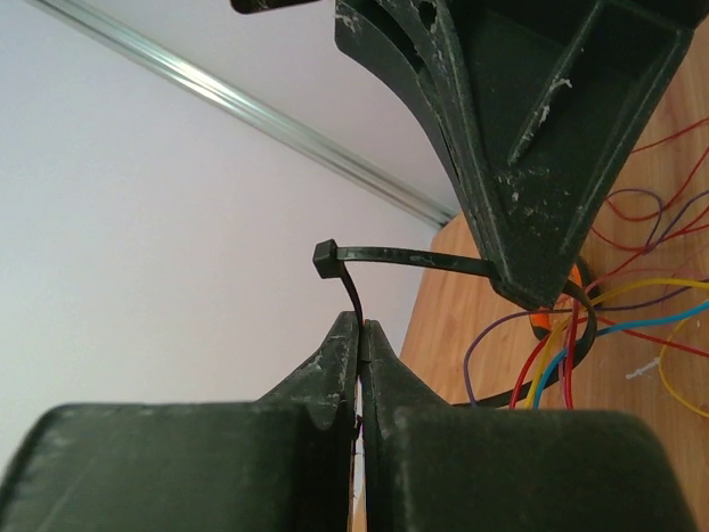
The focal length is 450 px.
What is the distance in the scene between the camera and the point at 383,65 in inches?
5.96

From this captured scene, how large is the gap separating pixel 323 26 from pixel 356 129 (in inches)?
6.95

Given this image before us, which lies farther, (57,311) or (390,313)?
(390,313)

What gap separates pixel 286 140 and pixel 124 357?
455 millimetres

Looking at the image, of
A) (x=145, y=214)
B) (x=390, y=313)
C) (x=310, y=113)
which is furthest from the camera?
(x=310, y=113)

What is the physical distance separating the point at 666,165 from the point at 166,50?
77.2cm

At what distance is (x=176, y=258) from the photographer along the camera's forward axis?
647 mm

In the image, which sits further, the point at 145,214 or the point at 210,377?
the point at 145,214

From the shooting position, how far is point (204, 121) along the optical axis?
77.2 centimetres

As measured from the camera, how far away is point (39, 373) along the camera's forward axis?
524 millimetres

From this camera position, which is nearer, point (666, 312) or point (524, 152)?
point (524, 152)

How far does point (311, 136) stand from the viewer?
0.812m

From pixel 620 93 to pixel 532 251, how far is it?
53mm

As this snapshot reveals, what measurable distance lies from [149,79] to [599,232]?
0.746 metres

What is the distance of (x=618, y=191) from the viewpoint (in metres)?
0.373

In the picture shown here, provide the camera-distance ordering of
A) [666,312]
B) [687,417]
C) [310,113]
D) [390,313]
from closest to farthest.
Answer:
1. [687,417]
2. [666,312]
3. [390,313]
4. [310,113]

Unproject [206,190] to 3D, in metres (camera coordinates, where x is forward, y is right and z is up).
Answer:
(0.714, -0.236, 0.120)

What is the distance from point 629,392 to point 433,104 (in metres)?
0.239

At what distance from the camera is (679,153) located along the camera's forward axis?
1.078ft

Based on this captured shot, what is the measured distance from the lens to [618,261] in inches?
13.20

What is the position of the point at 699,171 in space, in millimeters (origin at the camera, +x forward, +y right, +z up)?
(303, 240, 66)

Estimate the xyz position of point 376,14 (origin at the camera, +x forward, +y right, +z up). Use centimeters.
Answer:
(14.2, 0.7, 8.1)

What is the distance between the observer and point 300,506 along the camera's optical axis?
0.129 feet
